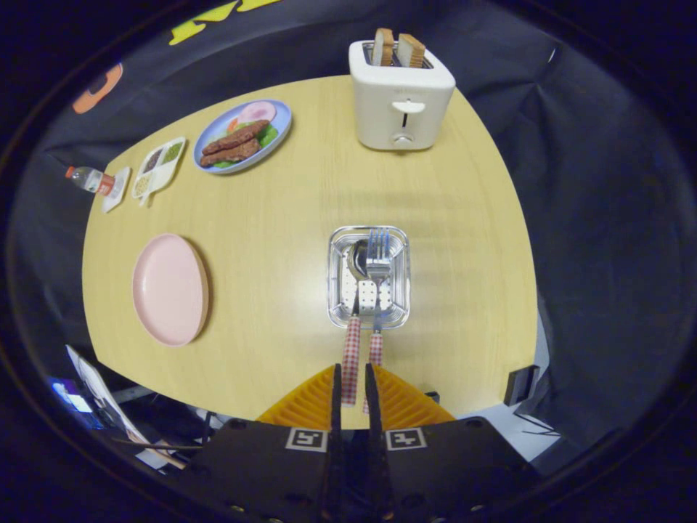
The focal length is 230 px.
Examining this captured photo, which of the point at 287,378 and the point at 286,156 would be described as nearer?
the point at 287,378

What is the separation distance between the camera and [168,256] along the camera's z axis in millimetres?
325

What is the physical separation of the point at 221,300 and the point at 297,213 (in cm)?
19.0

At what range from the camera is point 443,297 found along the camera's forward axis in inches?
11.31

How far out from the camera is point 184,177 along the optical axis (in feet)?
1.17

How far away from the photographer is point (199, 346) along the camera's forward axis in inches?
12.07

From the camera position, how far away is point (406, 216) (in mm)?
310

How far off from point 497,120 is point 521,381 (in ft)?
2.93

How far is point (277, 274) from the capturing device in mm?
316

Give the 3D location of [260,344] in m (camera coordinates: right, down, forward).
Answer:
(-0.129, 0.137, 0.302)

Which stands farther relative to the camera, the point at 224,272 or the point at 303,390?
the point at 224,272

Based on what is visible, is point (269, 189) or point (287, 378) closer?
point (287, 378)

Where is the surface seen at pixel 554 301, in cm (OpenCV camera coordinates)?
(94.2, 20.4, 74.2)

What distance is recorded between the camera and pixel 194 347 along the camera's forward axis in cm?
30.7

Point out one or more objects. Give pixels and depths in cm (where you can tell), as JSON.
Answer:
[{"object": "spoon", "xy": [358, 258]}, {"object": "wire cutlery holder", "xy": [397, 305]}, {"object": "small divided sauce tray", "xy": [160, 165]}, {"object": "white toaster", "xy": [402, 102], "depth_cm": 20.5}, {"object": "pink plate", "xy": [171, 290], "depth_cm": 31.9}]

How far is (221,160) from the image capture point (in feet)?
1.07

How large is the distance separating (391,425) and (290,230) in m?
0.30

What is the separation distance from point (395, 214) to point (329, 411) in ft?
0.93
